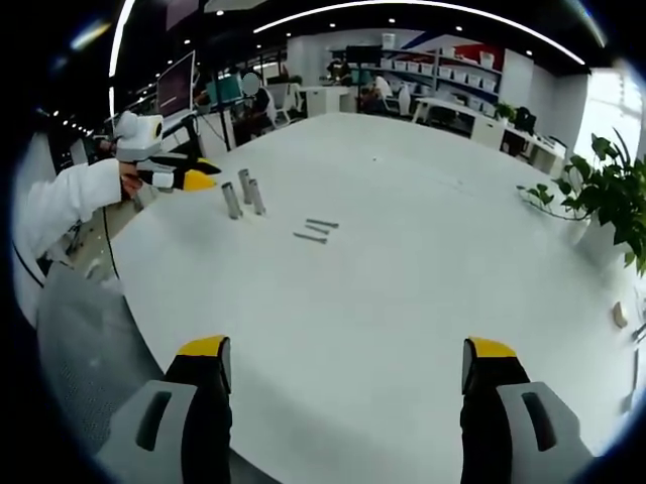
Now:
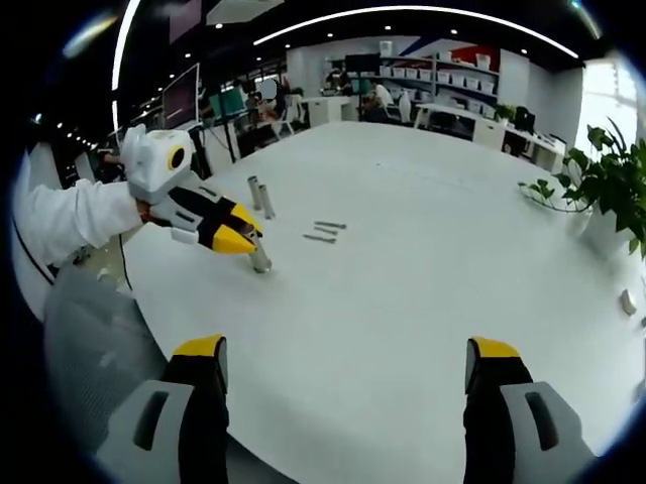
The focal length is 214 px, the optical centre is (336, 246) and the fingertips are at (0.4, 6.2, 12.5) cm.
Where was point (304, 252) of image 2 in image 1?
[294, 250]
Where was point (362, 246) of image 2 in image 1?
[356, 244]
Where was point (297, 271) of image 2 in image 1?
[287, 271]
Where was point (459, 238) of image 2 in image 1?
[456, 242]
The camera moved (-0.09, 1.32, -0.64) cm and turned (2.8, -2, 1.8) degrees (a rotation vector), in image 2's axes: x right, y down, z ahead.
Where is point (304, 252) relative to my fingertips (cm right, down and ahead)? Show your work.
Same point in image 1: (294, 250)
Lens distortion: small
Without the rotation = (294, 250) rotated by (-2.8, 2, -1.8) degrees = (302, 262)
Parallax in y = 262 - 252 = 10 px
Pixels from centre = 262 - 246 = 16 px
Depth = (focal length * move down - pixels from centre * move ahead) / parallax = (214 * 1.32 - 16 * (-0.64)) / 10 = (282.48 - (-10.24)) / 10 = 292.72 / 10 = 29.3 cm
Right of the camera = (x - centre x) * depth / focal length = (304 - 336) * 29.3 / 214 = -4.4 cm
Down from the camera = (y - centre y) * depth / focal length = (252 - 246) * 29.3 / 214 = 0.8 cm
From the fingertips = (right, down, depth) - fingertips = (-4.4, 0.8, 29.3) - (0.4, 6.2, 12.5) = (-4.8, -5.4, 16.8) cm
Would closing now pinch that exact spot? no
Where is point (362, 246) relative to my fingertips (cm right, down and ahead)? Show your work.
Same point in image 1: (356, 244)
Lens distortion: small
Without the rotation = (356, 244) rotated by (-2.8, 2, -1.8) degrees = (364, 254)
Parallax in y = 254 - 246 = 8 px, too small to triangulate
Depth ≈ 29.8 cm
Right of the camera ≈ 3.8 cm
Down from the camera ≈ 0.0 cm
From the fingertips = (right, down, depth) - fingertips = (3.8, 0.0, 29.8) - (0.4, 6.2, 12.5) = (3.4, -6.2, 17.3) cm
Would closing now pinch that exact spot? no
